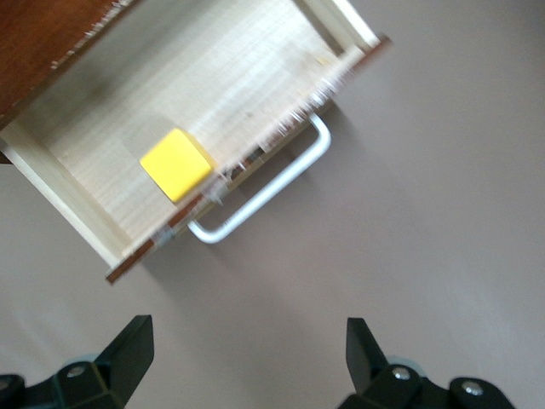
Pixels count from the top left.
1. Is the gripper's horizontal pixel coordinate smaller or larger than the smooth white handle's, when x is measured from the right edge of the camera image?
Larger
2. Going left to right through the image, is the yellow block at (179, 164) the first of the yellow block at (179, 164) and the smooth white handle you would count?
Yes
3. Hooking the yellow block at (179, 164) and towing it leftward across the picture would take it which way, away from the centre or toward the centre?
Away from the centre
